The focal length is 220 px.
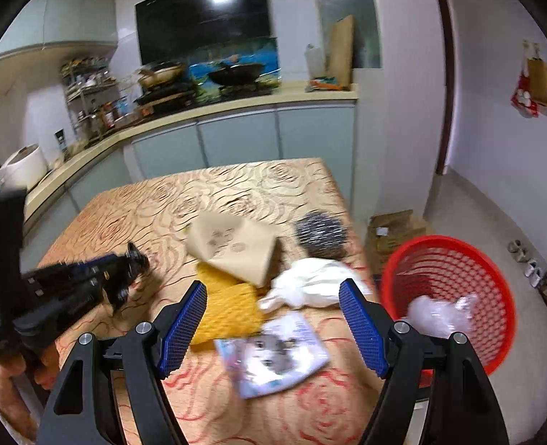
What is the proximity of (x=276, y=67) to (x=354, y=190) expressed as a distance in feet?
3.12

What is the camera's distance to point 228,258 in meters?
0.20

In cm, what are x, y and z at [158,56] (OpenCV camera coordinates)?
(-73.7, -107.2, 97.7)

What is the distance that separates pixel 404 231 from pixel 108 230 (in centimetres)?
108.0

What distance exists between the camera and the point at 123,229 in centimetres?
34.2

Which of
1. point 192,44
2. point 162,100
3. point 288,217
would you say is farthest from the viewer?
point 192,44

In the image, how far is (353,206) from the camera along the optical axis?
1214 mm

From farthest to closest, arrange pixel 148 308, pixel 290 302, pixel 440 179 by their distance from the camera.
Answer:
1. pixel 440 179
2. pixel 148 308
3. pixel 290 302

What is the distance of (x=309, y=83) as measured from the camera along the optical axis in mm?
967

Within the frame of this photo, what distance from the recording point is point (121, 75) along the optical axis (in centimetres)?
102.9

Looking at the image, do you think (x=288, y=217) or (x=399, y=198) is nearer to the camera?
(x=288, y=217)

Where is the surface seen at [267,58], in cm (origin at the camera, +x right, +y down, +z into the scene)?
(-3.6, -107.7, 116.7)

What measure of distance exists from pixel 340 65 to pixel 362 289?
1.09m

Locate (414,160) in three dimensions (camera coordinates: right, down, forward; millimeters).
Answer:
(609, -270, 796)

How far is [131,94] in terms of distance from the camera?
1123 millimetres

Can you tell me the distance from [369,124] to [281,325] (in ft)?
3.09

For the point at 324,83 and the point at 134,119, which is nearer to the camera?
the point at 324,83

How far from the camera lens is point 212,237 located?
20.9 centimetres

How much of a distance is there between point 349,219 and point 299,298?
0.15 m

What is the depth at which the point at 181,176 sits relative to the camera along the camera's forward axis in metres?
0.49

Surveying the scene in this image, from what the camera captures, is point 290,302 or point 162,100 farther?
point 162,100

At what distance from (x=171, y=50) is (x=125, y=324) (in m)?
1.52

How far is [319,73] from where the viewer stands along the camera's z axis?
45.98 inches
